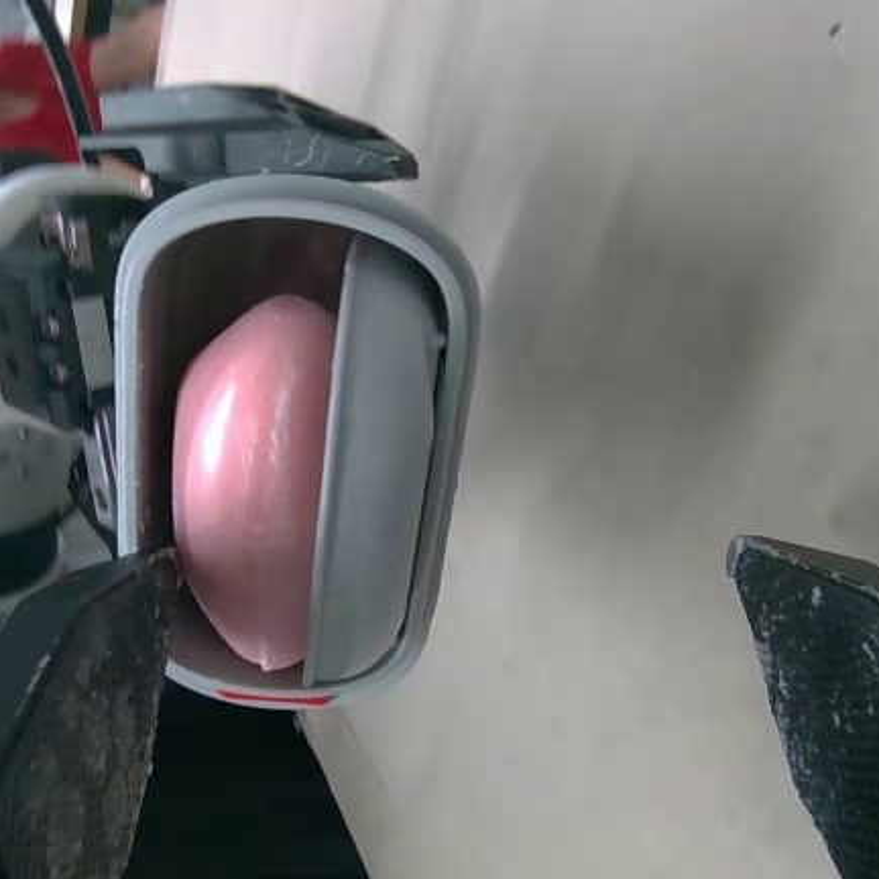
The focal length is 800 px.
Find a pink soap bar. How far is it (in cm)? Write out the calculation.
Pixel: (249, 477)
Opposite edges: (231, 647), (262, 304)
Apparent span = sqrt((262 - 231)**2 + (647 - 304)**2) = 344 px
True span ~ 4.2 cm
Distance from the camera = focal length * true span / apparent span = 800 * 4.2 / 344 = 9.8 cm
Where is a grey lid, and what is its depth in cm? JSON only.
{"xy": [379, 469], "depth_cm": 8.9}
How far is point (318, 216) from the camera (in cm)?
8.8
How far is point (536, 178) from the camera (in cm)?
21.0
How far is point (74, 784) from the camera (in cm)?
6.7
